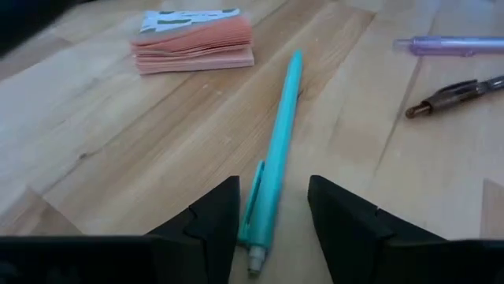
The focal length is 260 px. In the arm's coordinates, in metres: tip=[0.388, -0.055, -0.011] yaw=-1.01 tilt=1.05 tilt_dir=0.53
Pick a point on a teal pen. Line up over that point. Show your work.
Teal pen: pixel (257, 222)
Spot straight below the gripper: (277, 188)
Error right in the image ≈ -0.009 m
Error up in the image ≈ -0.016 m
Image right, in the arm's axes = (cos(yaw), sin(yaw)) = (cos(-1.01), sin(-1.01)) = (0.532, -0.847)
Image up, in the arm's axes = (-sin(yaw), cos(yaw)) = (0.847, 0.532)
Move = error right · image right + error up · image up = -0.009 · (0.532, -0.847) + (-0.016) · (0.847, 0.532) = (-0.018, -0.001) m
Goal = tip + move = (0.388, -0.055) + (-0.018, -0.001) = (0.370, -0.056) m
Length of the move = √((-0.018)² + (-0.001)²) = 0.018 m
Lined up already (within 0.02 m)? 0.018 < 0.02, so yes
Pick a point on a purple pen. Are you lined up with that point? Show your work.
Purple pen: pixel (424, 46)
Spot straight below the gripper: (277, 188)
Error right in the image ≈ 0.112 m
Error up in the image ≈ 0.116 m
Image right, in the arm's axes = (cos(yaw), sin(yaw)) = (cos(-1.01), sin(-1.01)) = (0.532, -0.847)
Image up, in the arm's axes = (-sin(yaw), cos(yaw)) = (0.847, 0.532)
Move = error right · image right + error up · image up = 0.112 · (0.532, -0.847) + 0.116 · (0.847, 0.532) = (0.158, -0.033) m
Goal = tip + move = (0.388, -0.055) + (0.158, -0.033) = (0.546, -0.088) m
Length of the move = √(0.158² + (-0.033)²) = 0.161 m
Lined up (within 0.02 m)? 0.161 ≥ 0.02, so no
